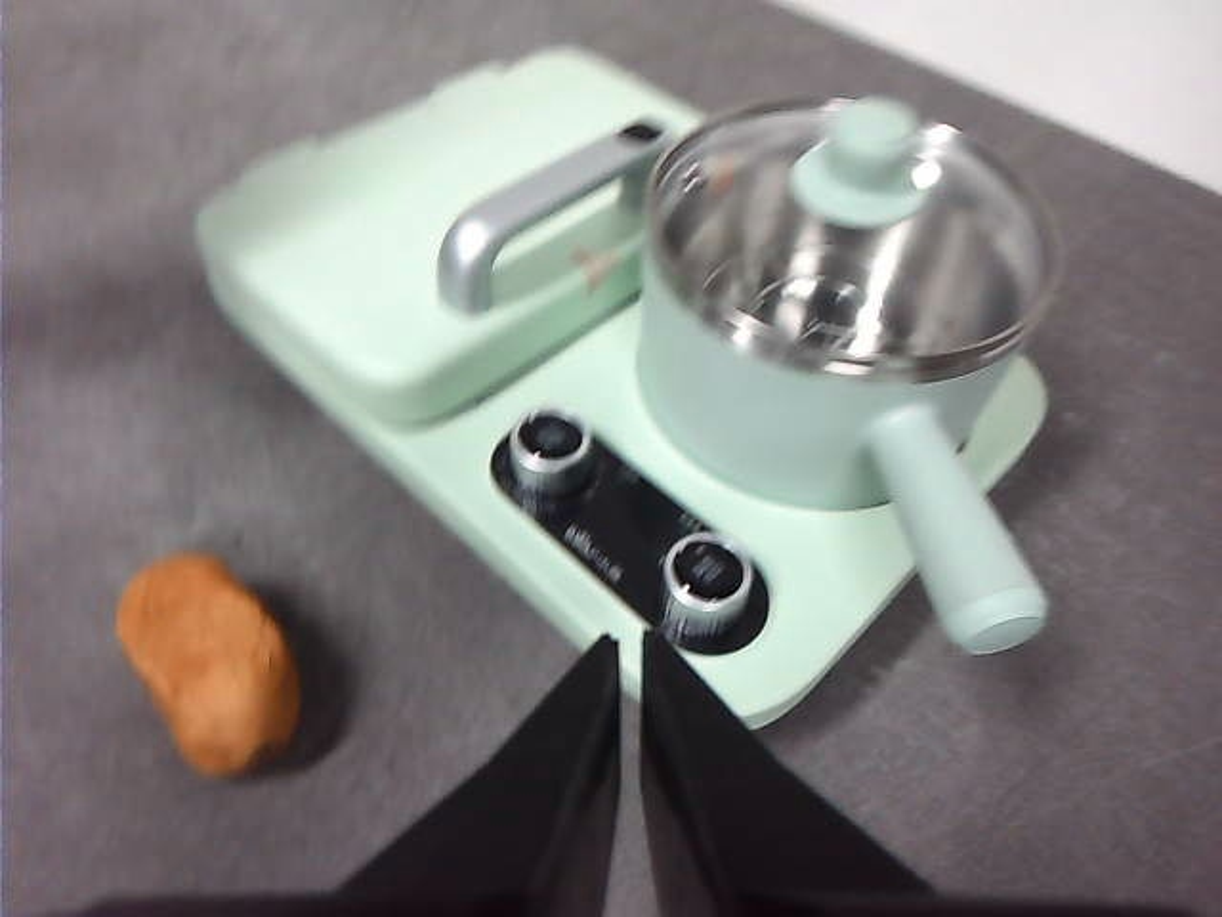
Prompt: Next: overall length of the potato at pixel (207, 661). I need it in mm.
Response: 89

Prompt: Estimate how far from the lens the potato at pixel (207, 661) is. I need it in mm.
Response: 315

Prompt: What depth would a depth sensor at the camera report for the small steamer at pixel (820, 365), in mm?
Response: 296

